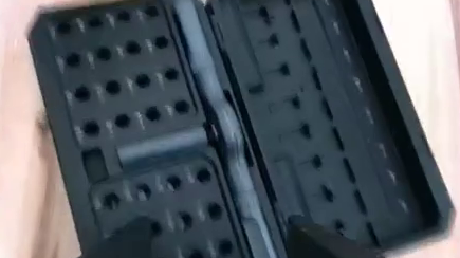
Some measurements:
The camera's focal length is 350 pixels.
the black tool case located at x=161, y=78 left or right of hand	left
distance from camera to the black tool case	6.4 in
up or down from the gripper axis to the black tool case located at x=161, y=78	up
